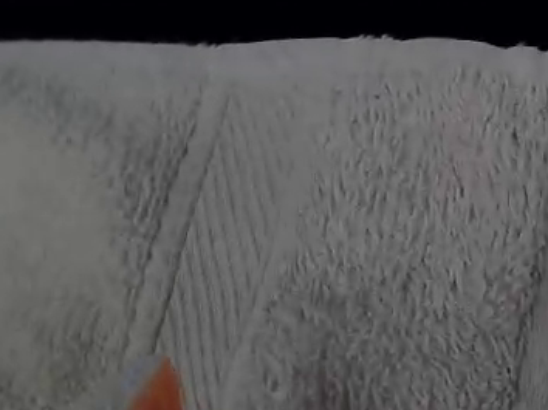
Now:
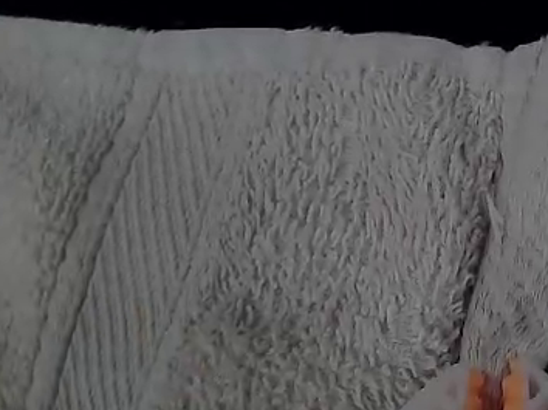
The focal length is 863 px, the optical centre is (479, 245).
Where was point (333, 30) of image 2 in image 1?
[384, 37]
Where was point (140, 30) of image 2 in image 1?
[201, 45]
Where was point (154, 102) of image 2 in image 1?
[223, 110]
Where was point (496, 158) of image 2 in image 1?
[547, 142]
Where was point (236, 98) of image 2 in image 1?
[301, 102]
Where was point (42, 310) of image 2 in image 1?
[130, 304]
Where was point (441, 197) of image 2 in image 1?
[499, 178]
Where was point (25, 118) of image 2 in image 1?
[99, 130]
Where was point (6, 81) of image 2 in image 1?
[74, 98]
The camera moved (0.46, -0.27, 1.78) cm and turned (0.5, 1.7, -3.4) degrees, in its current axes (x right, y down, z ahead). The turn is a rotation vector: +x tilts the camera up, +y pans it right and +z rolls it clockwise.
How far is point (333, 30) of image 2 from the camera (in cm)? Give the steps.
In image 1: (384, 37)
Lens distortion: too large to triangulate
Estimated depth ≈ 14.0 cm
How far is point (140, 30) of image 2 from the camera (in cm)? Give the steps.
In image 1: (201, 45)
Lens distortion: too large to triangulate
Estimated depth ≈ 14.8 cm
